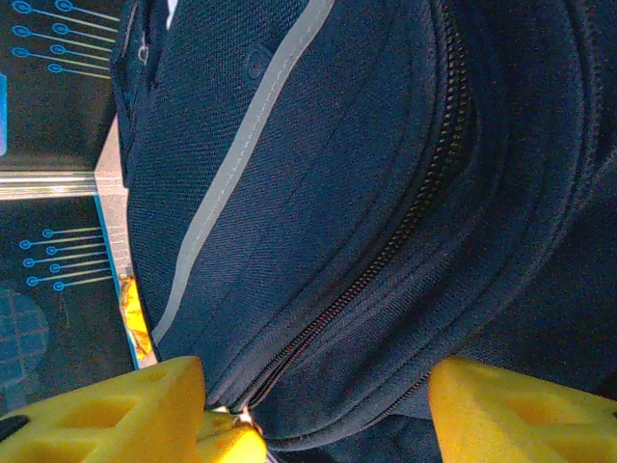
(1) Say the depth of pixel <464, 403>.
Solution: About 7.3 centimeters.
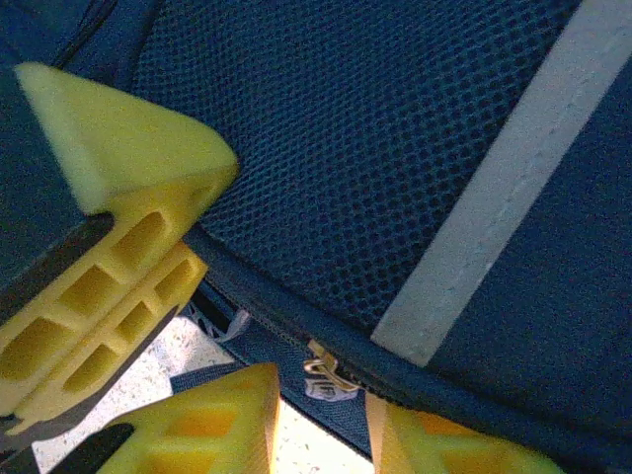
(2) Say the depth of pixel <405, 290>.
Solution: About 6.4 centimeters.
